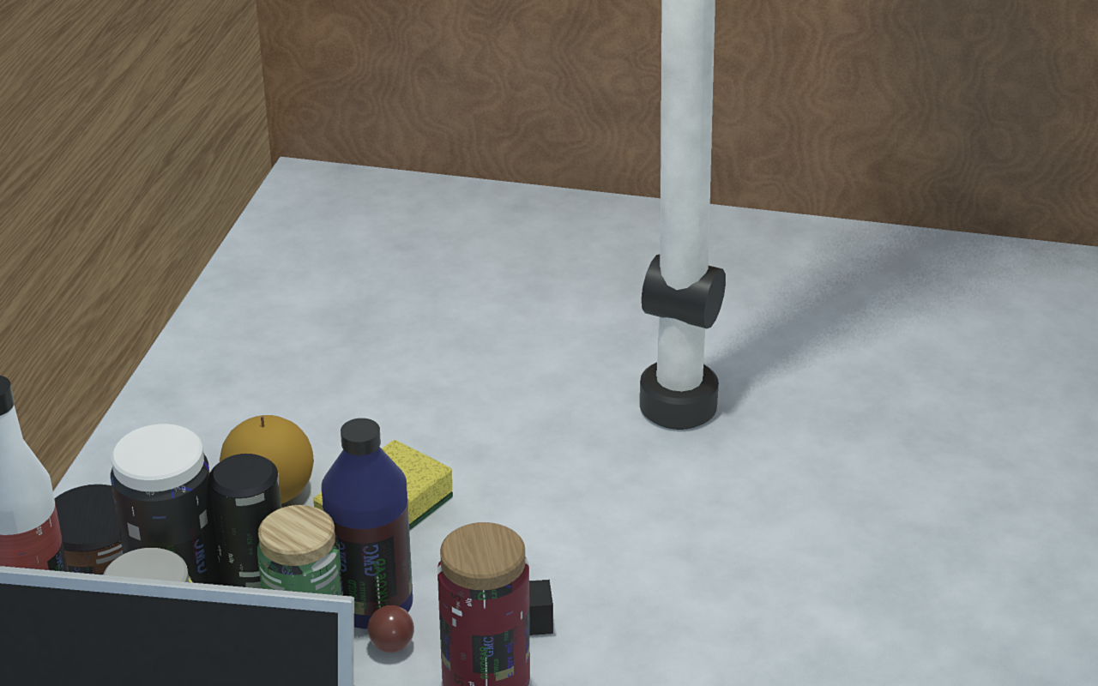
The distance from the camera to the jar @ column 484, row 607 is 1.4 meters.
The estimated distance from the ball @ column 390, row 628 to the bottle @ column 370, row 521 is 0.1 meters.
The bottle @ column 370, row 521 has a depth from the camera of 1.5 meters.
